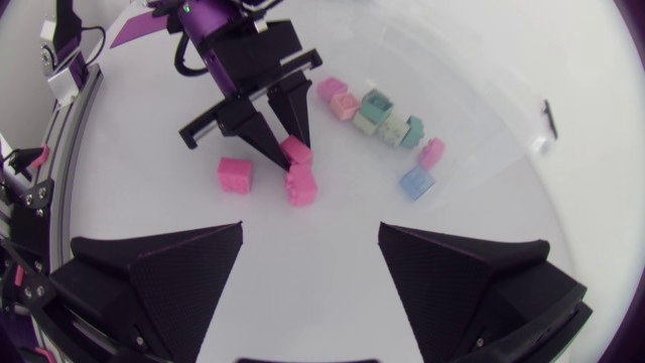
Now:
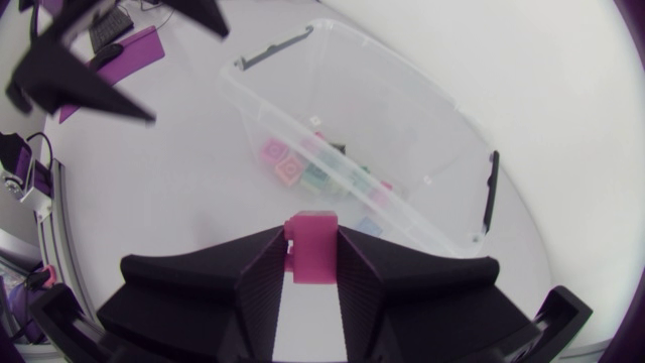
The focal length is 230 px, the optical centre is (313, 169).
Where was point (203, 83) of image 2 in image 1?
hidden
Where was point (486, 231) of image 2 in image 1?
[554, 138]
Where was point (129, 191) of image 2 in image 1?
[166, 98]
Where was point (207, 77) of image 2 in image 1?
hidden
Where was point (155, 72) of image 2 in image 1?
hidden
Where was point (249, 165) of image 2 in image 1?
hidden
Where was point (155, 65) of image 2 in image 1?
hidden
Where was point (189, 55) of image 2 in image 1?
hidden
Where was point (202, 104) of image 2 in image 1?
hidden
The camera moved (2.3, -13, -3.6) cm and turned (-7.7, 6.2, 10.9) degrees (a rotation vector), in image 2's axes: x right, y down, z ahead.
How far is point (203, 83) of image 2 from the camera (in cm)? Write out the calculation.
Same point in image 1: hidden, so can't triangulate
Depth ≈ 40.0 cm
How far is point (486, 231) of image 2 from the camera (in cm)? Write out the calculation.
Same point in image 1: (554, 138)
Lens distortion: too large to triangulate
Depth ≈ 15.4 cm
